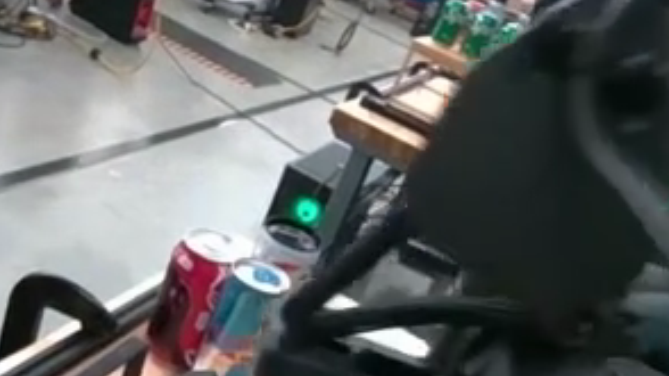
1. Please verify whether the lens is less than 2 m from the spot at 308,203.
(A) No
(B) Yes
A
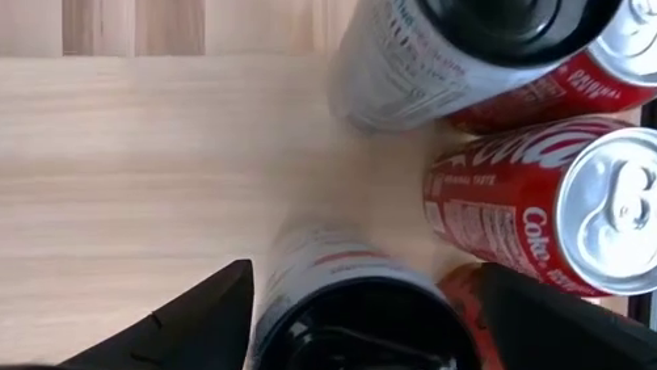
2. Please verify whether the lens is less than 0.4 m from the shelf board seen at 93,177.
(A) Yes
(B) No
A
